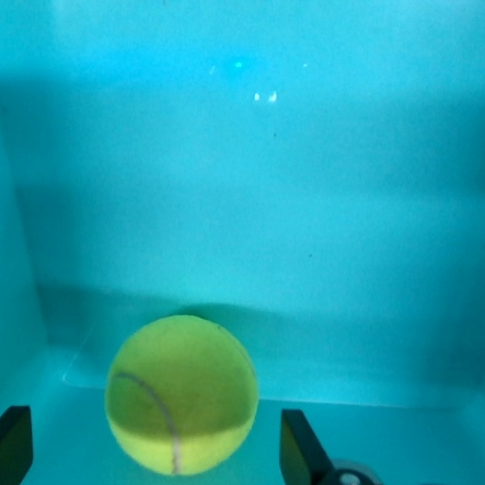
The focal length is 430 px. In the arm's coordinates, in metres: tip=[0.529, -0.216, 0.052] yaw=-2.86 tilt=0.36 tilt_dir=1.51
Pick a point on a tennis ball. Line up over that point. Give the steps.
Tennis ball: pixel (181, 396)
Where the gripper would land: (159, 418)
Offset right in the image ≈ 0.008 m
Offset up in the image ≈ 0.008 m
Image right, in the arm's axes = (cos(yaw), sin(yaw)) = (cos(-2.86), sin(-2.86)) = (-0.961, -0.278)
Image up, in the arm's axes = (-sin(yaw), cos(yaw)) = (0.278, -0.961)
Move = offset right · image right + offset up · image up = 0.008 · (-0.961, -0.278) + 0.008 · (0.278, -0.961) = (-0.005, -0.010) m
Goal = tip + move = (0.529, -0.216) + (-0.005, -0.010) = (0.524, -0.226) m
Distance to move = √((-0.005)² + (-0.010)²) = 0.011 m
Lined up before moving (within 0.02 m)? 0.011 < 0.02, so yes
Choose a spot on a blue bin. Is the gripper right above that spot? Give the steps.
Blue bin: pixel (67, 174)
Where the gripper would land: (159, 418)
Offset right in the image ≈ -0.047 m
Offset up in the image ≈ 0.081 m
Image right, in the arm's axes = (cos(yaw), sin(yaw)) = (cos(-2.86), sin(-2.86)) = (-0.961, -0.278)
Image up, in the arm's axes = (-sin(yaw), cos(yaw)) = (0.278, -0.961)
Move = offset right · image right + offset up · image up = -0.047 · (-0.961, -0.278) + 0.081 · (0.278, -0.961) = (0.068, -0.065) m
Goal = tip + move = (0.529, -0.216) + (0.068, -0.065) = (0.597, -0.281) m
Distance to move = √(0.068² + (-0.065)²) = 0.094 m
Lined up (within 0.02 m)? 0.094 ≥ 0.02, so no
